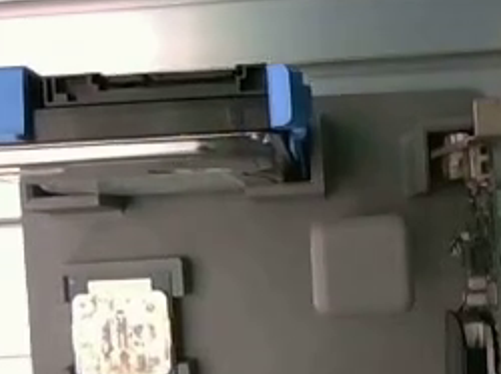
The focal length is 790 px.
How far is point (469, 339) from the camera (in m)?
0.301
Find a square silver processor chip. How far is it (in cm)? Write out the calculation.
Position in the image: (121, 333)
Edges: (71, 335), (171, 335)
Size in the image = 171 − 71 = 100 px
Actual size ≈ 4.5 cm
Depth = focal length × actual size / size in the image = 790 × 4.5 / 100 = 35.5 cm
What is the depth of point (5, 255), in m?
0.371
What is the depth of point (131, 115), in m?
0.216
